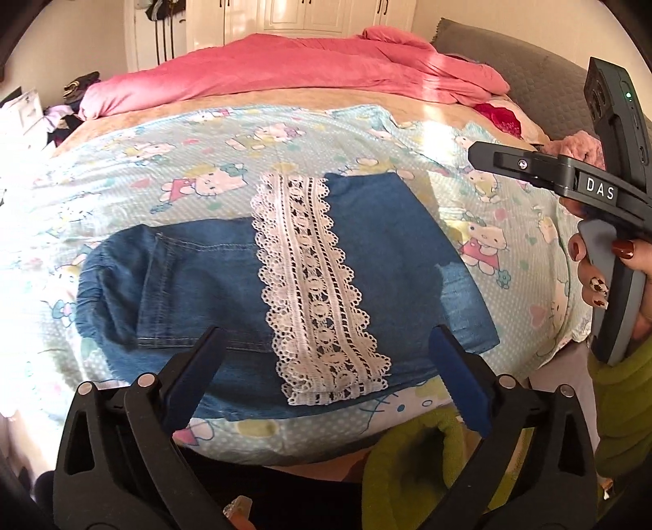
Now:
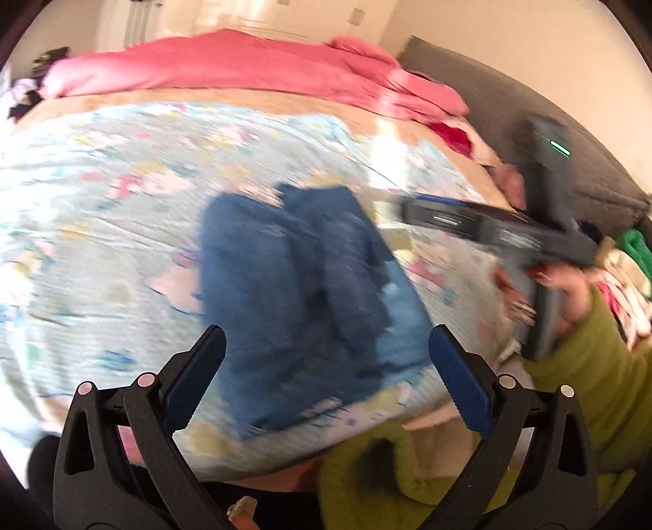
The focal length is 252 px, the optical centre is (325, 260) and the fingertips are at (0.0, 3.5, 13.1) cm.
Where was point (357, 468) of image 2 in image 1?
[405, 458]
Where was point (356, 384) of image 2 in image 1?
[406, 367]
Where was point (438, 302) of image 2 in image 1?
[491, 283]
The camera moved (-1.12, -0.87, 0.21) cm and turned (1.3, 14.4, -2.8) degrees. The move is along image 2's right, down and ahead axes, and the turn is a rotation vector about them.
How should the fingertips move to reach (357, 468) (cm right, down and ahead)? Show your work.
In image 1: (405, 458)
Lens distortion: too large to triangulate
Depth by eye: about 15.7 cm
Right of the camera: about 2.7 cm
Down from the camera: about 17.6 cm
Offset = (right, down, depth) - fingertips = (2.7, 17.6, 15.7) - (0.0, 3.5, 13.1) = (2.7, 14.1, 2.6) cm
Between the fingers? no
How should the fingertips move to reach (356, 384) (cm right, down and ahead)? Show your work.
In image 1: (406, 367)
Lens distortion: too large to triangulate
Depth by eye: about 17.9 cm
Right of the camera: about 2.4 cm
Down from the camera: about 9.7 cm
Offset = (right, down, depth) - fingertips = (2.4, 9.7, 17.9) - (0.0, 3.5, 13.1) = (2.4, 6.2, 4.8) cm
Between the fingers? no
